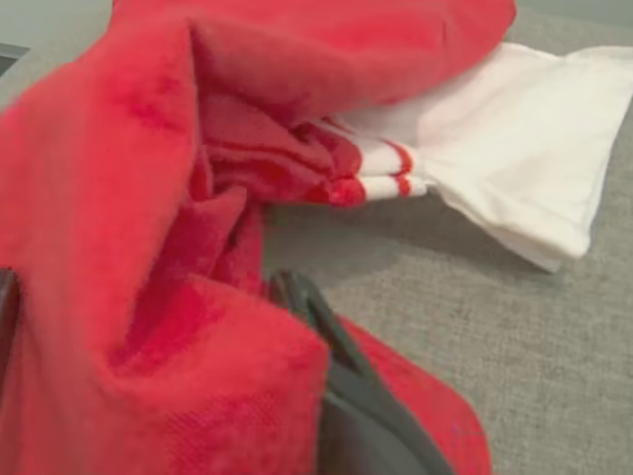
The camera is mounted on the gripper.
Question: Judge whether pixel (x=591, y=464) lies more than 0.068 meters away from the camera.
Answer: yes

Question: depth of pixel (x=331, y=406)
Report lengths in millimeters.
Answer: Approximately 84 millimeters.

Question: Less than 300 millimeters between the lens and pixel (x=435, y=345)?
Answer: yes

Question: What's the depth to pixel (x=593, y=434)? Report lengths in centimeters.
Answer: 16.5 centimeters or so.

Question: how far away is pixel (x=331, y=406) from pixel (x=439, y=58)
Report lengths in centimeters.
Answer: I get 14.8 centimeters.

